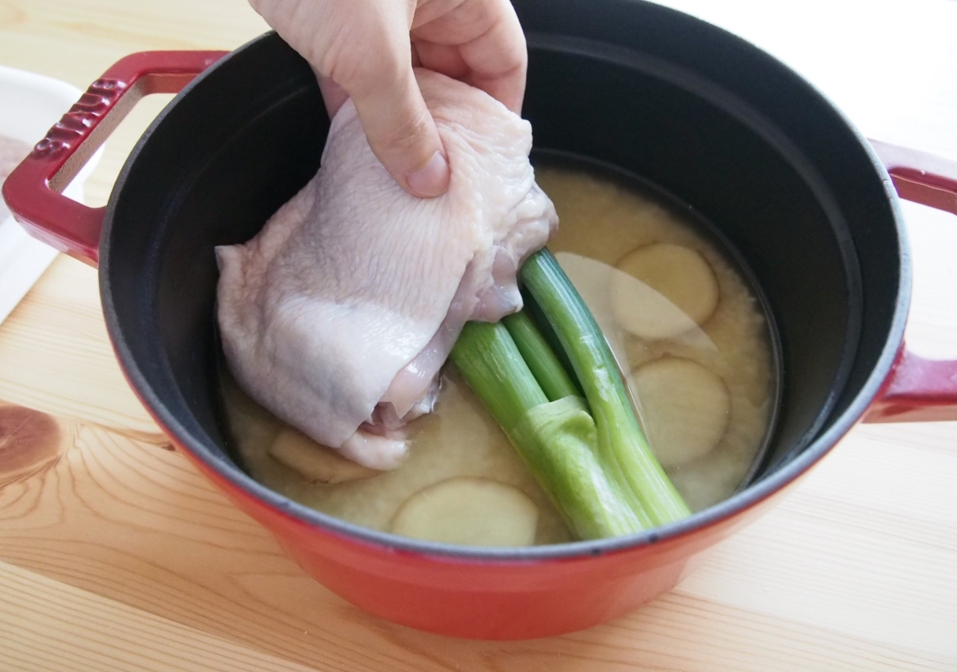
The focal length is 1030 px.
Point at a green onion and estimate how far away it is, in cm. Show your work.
Position in the image: (603, 390)
Edges: (536, 253), (666, 523)
Apparent size = sqrt((666 - 536)^2 + (523 - 253)^2) = 300 px
Physical size: about 9.5 cm
Depth = focal length * physical size / apparent size = 1030 * 9.5 / 300 = 32.6 cm
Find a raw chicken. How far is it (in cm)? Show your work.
Position in the image: (380, 277)
Edges: (271, 408), (515, 116)
Apparent size = sqrt((515 - 271)^2 + (408 - 116)^2) = 381 px
Physical size: about 12.4 cm
Depth = focal length * physical size / apparent size = 1030 * 12.4 / 381 = 33.5 cm
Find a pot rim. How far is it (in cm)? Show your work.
Position in the image: (524, 552)
Edges: (140, 396), (869, 402)
Apparent size = sqrt((869 - 140)^2 + (402 - 396)^2) = 729 px
Physical size: about 16.8 cm
Depth = focal length * physical size / apparent size = 1030 * 16.8 / 729 = 23.7 cm
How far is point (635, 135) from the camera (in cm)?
38.8
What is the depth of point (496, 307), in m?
0.337
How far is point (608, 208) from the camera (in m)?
0.401
